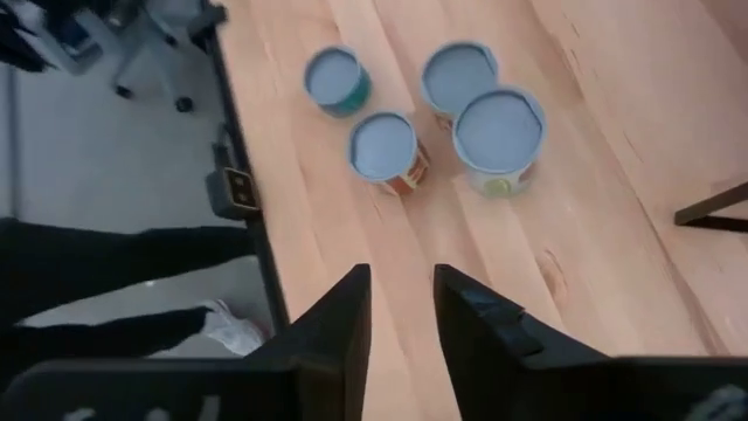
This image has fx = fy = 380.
Which one is the hand closer to, the grey-topped can located at (461, 69) or the blue-grey-topped can located at (336, 76)?
a) the blue-grey-topped can b) the grey-topped can
b
